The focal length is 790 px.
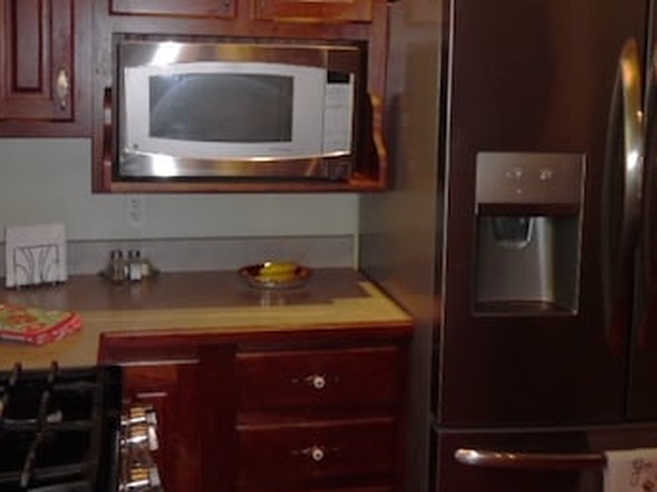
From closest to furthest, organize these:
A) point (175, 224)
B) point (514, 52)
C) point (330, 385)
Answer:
point (514, 52), point (330, 385), point (175, 224)

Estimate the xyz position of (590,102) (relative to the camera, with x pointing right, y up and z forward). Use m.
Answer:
(0.59, 0.33, 1.80)

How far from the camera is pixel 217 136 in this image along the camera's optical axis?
2.08 m

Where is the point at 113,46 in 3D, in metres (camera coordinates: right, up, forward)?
(-0.58, 0.53, 2.04)

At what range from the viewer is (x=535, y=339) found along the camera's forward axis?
188cm

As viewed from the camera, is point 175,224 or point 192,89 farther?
point 175,224

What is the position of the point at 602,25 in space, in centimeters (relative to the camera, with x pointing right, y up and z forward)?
(62, 50, 177)

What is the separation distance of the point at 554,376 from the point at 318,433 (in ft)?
2.00

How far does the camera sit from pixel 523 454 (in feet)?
6.25

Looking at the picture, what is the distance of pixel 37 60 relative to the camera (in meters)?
2.03

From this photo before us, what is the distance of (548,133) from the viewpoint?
70.7 inches

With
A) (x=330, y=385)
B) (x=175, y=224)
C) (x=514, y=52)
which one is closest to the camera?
(x=514, y=52)

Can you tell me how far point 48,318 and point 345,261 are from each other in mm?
1045

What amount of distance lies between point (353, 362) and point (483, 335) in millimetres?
370

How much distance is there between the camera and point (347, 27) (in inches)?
86.3

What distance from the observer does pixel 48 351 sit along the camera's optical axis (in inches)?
69.6

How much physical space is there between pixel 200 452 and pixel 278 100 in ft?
3.07

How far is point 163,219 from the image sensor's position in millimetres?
2481

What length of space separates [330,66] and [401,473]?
1.10 m

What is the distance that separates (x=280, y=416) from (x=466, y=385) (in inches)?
19.2

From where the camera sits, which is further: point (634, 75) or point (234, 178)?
point (234, 178)

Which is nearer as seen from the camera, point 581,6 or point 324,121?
point 581,6

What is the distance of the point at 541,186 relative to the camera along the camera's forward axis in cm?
181
